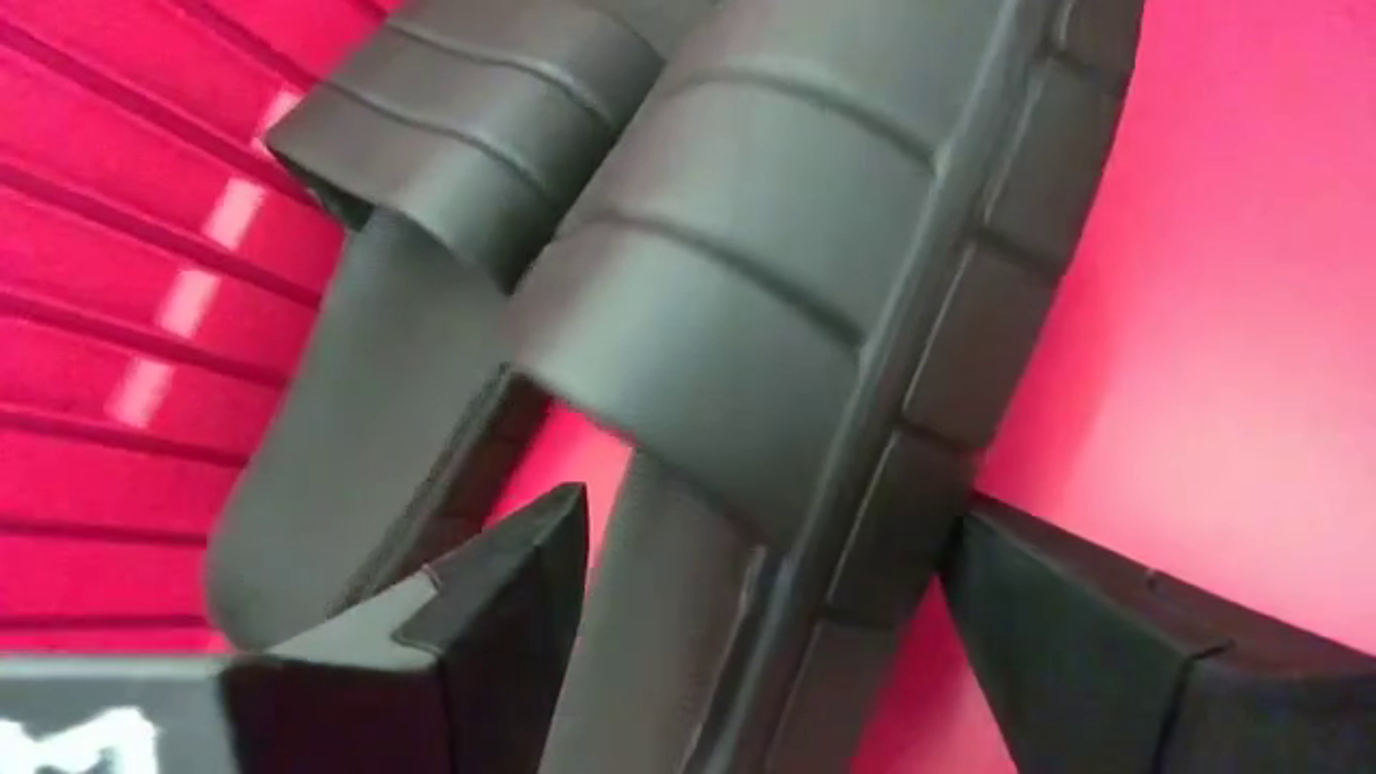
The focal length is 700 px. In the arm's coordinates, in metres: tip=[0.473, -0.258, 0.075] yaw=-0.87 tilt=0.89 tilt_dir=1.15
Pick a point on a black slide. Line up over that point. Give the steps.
Black slide: at (781, 302)
Going straight down, the gripper lands at: (759, 509)
Offset right in the picture: about 0.018 m
Offset up in the picture: about 0.015 m
Picture right, in the arm's axes = (cos(yaw), sin(yaw)) = (cos(-0.87), sin(-0.87)) = (0.645, -0.764)
Picture up, in the arm's axes = (-sin(yaw), cos(yaw)) = (0.764, 0.645)
Move = offset right * picture right + offset up * picture up = 0.018 * (0.645, -0.764) + 0.015 * (0.764, 0.645) = (0.023, -0.004) m
Goal = tip + move = (0.473, -0.258) + (0.023, -0.004) = (0.496, -0.262) m
Distance to move = sqrt(0.023^2 + (-0.004)^2) = 0.023 m
Lined up before moving (within 0.02 m)? 0.023 >= 0.02, so no
